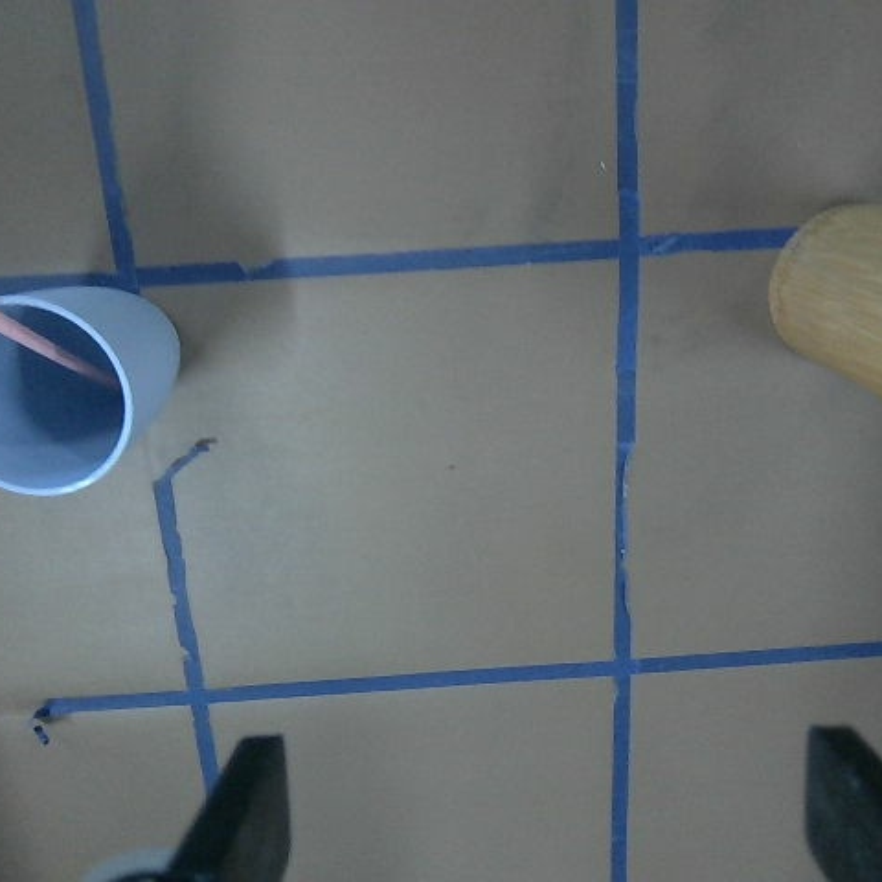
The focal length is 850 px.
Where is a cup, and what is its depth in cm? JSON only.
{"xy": [33, 395], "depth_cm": 38.4}
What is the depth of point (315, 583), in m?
0.472
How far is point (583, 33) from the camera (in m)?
0.390
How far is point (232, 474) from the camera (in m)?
0.450
